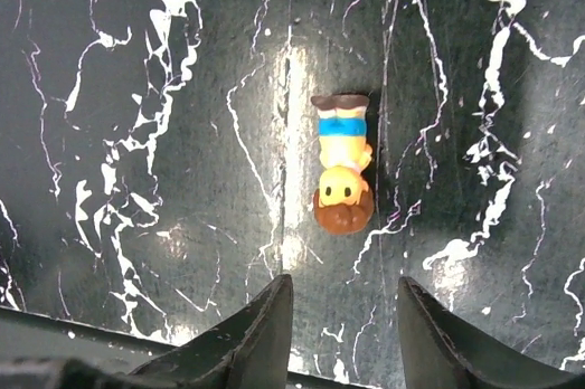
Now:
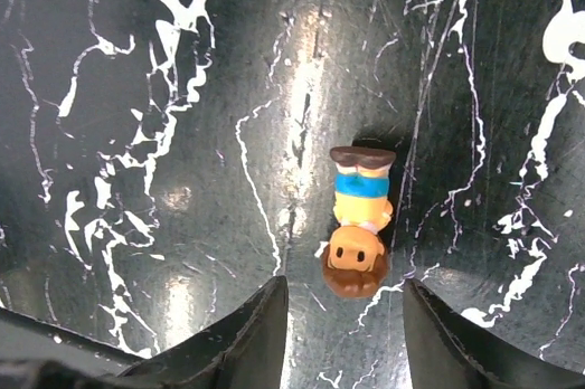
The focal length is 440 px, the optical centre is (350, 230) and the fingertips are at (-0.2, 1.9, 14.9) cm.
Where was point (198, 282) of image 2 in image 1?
[202, 253]
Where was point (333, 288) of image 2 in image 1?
[326, 227]
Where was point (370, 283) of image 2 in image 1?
[358, 215]
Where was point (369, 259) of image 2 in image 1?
[355, 194]
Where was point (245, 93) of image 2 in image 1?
[232, 65]
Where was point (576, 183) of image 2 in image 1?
[529, 106]
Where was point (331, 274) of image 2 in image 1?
[322, 213]
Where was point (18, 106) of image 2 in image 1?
[28, 107]
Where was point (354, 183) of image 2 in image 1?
[334, 126]
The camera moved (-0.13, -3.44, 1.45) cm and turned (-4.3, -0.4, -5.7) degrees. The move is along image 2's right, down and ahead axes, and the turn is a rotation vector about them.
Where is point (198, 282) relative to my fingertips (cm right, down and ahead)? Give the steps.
In image 1: (202, 253)
Lens distortion: small
Without the rotation = (202, 253) rotated by (4.3, 0.4, 5.7) degrees = (205, 205)
Parallax in y = 205 - 282 = -77 px
Pixels from centre = 205 - 230 = -25 px
Depth = (focal length * move down - pixels from centre * move ahead) / parallax = (440 * (-3.44) - (-25) * 1.45) / (-77) = (-1513.6 - (-36.25)) / (-77) = -1477.35 / (-77) = 19.2 cm
Right of the camera = (x - centre x) * depth / focal length = (198 - 350) * 19.2 / 440 = -6.6 cm
Down from the camera = (y - centre y) * depth / focal length = (282 - 230) * 19.2 / 440 = 2.3 cm
Offset = (right, down, depth) - fingertips = (-6.6, 2.3, 19.2) - (-0.2, 1.9, 14.9) = (-6.4, 0.4, 4.3) cm
Would the fingertips close on that exact spot? no
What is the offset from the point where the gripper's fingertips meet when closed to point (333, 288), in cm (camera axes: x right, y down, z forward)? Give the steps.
In image 1: (326, 227)
Lens distortion: small
Without the rotation = (326, 227) rotated by (4.3, 0.4, 5.7) degrees = (331, 192)
Parallax in y = 192 - 288 = -96 px
Pixels from centre = 192 - 230 = -38 px
Depth = (focal length * move down - pixels from centre * move ahead) / parallax = (440 * (-3.44) - (-38) * 1.45) / (-96) = (-1513.6 - (-55.1)) / (-96) = -1458.5 / (-96) = 15.2 cm
Right of the camera = (x - centre x) * depth / focal length = (333 - 350) * 15.2 / 440 = -0.6 cm
Down from the camera = (y - centre y) * depth / focal length = (288 - 230) * 15.2 / 440 = 2.0 cm
Offset = (right, down, depth) - fingertips = (-0.6, 2.0, 15.2) - (-0.2, 1.9, 14.9) = (-0.4, 0.1, 0.3) cm
Would the fingertips close on that exact spot? yes
